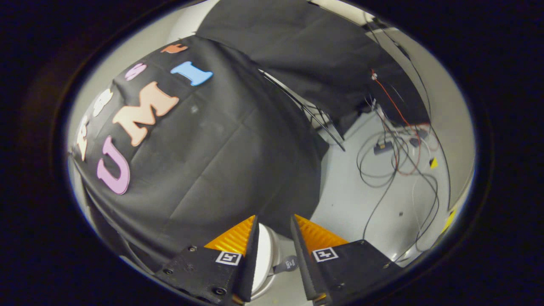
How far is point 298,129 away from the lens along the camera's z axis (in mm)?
811

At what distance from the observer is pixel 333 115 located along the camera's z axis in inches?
42.92

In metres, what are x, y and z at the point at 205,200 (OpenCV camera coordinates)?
(-0.303, 0.221, 0.505)

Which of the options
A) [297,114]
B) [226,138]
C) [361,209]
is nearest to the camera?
[361,209]

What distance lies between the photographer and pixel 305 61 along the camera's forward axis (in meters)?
0.743

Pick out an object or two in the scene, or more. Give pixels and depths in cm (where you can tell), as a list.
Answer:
- pale floor (348, 199): 52.4 cm
- white toilet lid (265, 259)

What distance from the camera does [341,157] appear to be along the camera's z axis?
0.792 metres

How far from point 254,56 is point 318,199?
131.2cm

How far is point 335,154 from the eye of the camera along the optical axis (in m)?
0.855

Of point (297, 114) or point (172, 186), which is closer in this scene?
point (172, 186)

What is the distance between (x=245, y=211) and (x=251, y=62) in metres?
1.187

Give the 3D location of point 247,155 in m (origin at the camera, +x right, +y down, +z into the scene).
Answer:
(-0.125, 0.000, 0.606)

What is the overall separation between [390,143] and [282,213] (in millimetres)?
689

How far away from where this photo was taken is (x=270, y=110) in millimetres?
732

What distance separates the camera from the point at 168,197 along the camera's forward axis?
17.63 inches

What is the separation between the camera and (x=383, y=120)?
0.664m

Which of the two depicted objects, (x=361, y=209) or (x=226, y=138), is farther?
(x=226, y=138)

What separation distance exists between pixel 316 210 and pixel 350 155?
41.6 cm
